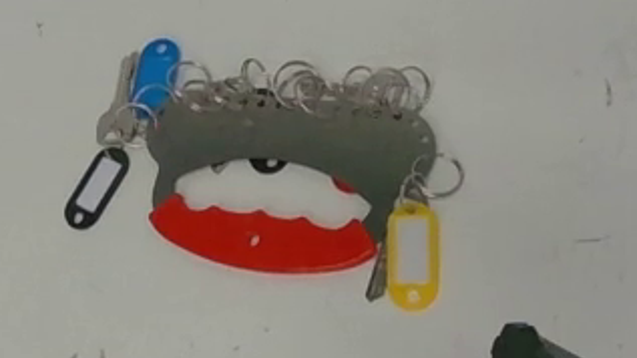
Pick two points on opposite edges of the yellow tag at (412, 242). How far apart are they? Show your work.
Physical size ≈ 4.9 cm
Opposite edges: (412, 204), (412, 310)
Apparent size = 310 - 204 = 106 px
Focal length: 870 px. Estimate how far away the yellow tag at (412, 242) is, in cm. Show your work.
Distance = focal length * physical size / apparent size = 870 * 4.9 / 106 = 40.2 cm
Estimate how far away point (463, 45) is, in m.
0.416
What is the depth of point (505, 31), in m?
0.411
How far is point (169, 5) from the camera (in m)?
0.490
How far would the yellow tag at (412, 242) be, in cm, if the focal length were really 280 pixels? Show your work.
Distance = focal length * physical size / apparent size = 280 * 4.9 / 106 = 12.9 cm
